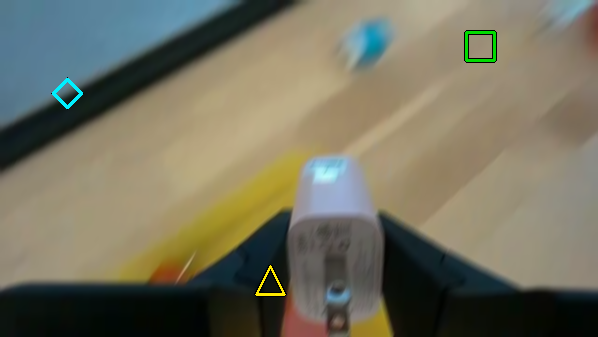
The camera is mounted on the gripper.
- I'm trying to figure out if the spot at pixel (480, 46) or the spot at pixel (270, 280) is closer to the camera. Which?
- the spot at pixel (270, 280)
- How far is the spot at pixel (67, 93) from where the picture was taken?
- approximately 243 mm
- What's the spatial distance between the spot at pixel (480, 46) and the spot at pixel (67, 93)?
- approximately 393 mm
